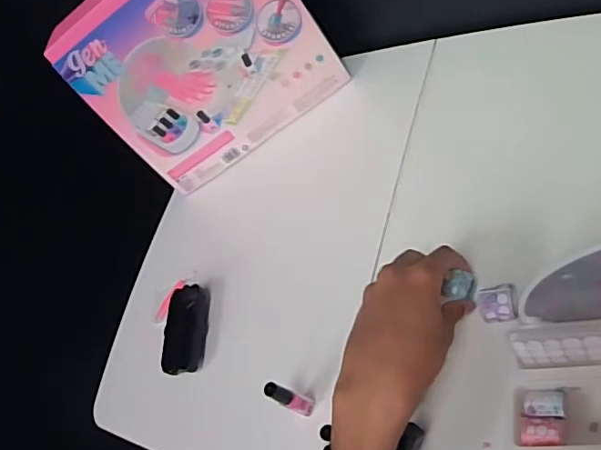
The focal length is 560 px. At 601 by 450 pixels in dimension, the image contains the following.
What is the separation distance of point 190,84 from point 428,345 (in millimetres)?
476

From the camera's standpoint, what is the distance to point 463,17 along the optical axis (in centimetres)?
64.1

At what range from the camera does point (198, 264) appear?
724mm

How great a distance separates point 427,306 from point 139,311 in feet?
1.56

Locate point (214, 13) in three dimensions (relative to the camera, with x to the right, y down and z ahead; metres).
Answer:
(-0.115, -0.249, 0.647)

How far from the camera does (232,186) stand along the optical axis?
29.80 inches

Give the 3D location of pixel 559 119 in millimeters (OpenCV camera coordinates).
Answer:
(266, -109, 529)

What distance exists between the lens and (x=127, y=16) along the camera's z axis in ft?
2.06

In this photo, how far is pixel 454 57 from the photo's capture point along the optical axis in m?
0.67

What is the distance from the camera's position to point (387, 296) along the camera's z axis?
1.306ft

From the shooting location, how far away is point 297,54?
710 millimetres

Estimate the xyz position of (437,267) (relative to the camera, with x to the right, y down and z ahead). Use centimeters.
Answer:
(10.3, 3.3, 41.8)

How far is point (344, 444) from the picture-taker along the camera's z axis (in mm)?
363

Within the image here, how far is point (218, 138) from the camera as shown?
0.77 m
